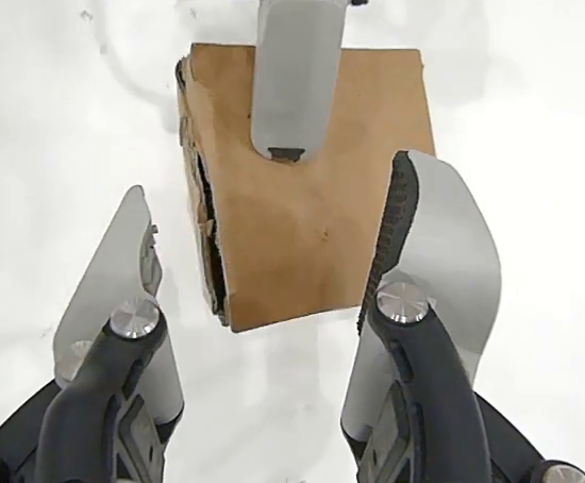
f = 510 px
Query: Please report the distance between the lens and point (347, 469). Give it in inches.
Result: About 9.6 in
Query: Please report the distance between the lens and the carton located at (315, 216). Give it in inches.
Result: About 6.0 in
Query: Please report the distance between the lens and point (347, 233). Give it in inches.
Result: About 6.1 in
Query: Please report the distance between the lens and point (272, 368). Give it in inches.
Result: About 9.4 in
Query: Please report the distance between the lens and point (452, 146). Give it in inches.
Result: About 10.3 in
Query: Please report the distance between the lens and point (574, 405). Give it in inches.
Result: About 10.6 in
